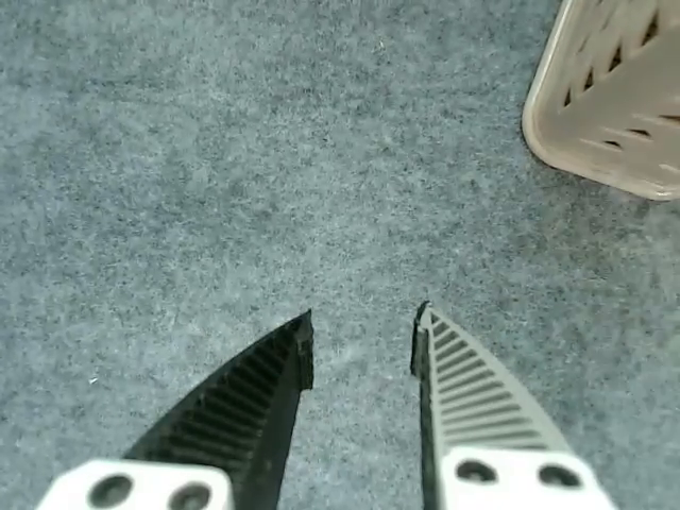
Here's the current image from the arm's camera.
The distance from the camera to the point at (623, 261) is 18.0 centimeters.
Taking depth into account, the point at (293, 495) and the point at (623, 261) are 15.4 centimeters apart.
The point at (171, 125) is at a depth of 18.9 centimeters.
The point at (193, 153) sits 18.9 centimeters from the camera.
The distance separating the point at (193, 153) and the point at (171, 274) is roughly 4.8 centimeters.
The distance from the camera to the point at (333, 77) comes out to 18.5 centimeters.
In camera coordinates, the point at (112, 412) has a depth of 19.2 centimeters.
